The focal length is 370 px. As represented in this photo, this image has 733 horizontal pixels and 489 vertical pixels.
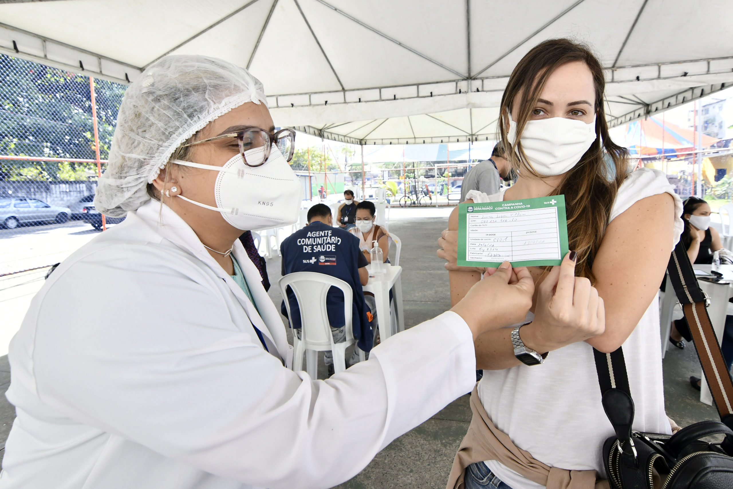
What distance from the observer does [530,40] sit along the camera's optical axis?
494 centimetres

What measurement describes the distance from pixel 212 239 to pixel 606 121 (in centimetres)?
124

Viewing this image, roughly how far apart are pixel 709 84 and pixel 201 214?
774 cm

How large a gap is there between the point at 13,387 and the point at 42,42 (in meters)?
4.50

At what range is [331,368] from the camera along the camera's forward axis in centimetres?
379

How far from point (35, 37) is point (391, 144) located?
43.0ft

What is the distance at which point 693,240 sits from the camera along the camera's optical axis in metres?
3.91

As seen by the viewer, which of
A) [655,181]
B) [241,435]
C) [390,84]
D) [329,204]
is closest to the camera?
[241,435]

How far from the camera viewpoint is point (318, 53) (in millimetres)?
5465

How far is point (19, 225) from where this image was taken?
8.52 metres

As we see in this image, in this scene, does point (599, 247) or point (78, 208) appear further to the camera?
point (78, 208)

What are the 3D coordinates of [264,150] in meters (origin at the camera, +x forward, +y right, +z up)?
(1.14, -0.32, 0.29)

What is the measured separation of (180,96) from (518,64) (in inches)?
37.0

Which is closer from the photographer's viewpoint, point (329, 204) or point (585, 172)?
point (585, 172)

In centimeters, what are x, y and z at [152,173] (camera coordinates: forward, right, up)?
(106, -61, 20)

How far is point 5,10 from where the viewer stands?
3.26 meters

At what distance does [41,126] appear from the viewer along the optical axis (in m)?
8.28

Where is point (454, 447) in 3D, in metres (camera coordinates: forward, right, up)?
(2.59, 0.62, -1.42)

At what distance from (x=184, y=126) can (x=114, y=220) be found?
10706mm

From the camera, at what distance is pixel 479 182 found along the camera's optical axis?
4727mm

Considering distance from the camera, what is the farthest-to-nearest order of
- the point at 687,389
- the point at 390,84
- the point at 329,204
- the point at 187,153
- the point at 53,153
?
1. the point at 329,204
2. the point at 53,153
3. the point at 390,84
4. the point at 687,389
5. the point at 187,153

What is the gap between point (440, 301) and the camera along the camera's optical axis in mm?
5543

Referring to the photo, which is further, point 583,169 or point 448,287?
point 448,287
